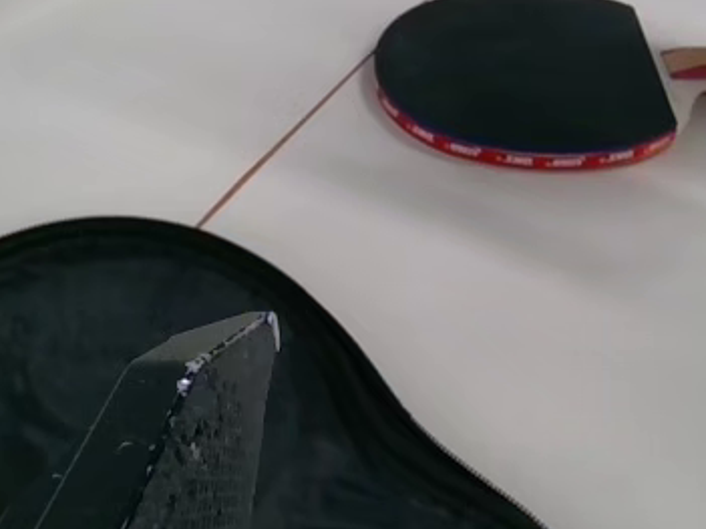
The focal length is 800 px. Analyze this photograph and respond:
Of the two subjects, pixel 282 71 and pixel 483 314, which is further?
pixel 282 71

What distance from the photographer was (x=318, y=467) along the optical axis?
9.98 inches

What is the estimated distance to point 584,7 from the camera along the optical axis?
43.7cm

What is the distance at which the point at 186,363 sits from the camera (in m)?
0.08

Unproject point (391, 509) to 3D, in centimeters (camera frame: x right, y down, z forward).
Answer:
(1.2, 7.6, 24.3)

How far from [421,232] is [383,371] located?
0.07 metres

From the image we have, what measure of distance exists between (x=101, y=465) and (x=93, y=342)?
0.23 meters

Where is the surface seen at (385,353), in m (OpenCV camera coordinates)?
(0.012, 0.032, 0.288)

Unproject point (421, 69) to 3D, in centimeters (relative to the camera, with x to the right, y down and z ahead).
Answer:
(3.5, -9.7, 39.6)

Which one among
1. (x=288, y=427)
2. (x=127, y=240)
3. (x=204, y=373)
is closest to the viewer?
(x=204, y=373)

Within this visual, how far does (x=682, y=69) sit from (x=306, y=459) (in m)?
0.28

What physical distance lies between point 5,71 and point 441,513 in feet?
1.03

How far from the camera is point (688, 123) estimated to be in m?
0.38

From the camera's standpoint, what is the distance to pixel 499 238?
1.076 ft

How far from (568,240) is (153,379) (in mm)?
273

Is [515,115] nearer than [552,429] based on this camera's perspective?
No

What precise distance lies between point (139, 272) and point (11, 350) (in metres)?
0.05

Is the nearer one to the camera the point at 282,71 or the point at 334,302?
the point at 334,302

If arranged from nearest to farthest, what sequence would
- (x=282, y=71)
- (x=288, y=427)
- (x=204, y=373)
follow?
(x=204, y=373) < (x=288, y=427) < (x=282, y=71)

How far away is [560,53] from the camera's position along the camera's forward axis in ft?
1.33

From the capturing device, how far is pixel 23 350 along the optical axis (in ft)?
0.94

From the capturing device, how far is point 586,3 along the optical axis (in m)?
0.44

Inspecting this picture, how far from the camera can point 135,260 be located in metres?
0.31
